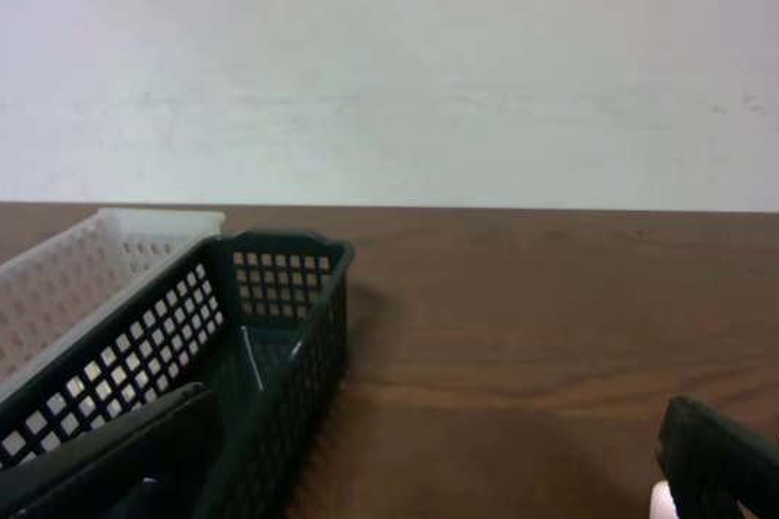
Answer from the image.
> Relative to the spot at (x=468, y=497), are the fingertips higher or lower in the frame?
higher
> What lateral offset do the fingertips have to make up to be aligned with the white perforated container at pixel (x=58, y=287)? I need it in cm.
29.5 cm to the left
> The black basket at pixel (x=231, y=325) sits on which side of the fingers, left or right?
left
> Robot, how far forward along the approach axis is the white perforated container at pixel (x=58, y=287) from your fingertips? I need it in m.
0.242 m
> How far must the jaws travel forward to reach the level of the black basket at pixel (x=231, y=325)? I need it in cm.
25.8 cm
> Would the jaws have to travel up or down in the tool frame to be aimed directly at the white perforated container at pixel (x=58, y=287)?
down
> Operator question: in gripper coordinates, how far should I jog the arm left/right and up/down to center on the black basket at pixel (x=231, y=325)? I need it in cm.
17.3 cm to the left and 14.2 cm down
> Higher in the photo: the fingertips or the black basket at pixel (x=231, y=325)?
the black basket at pixel (x=231, y=325)
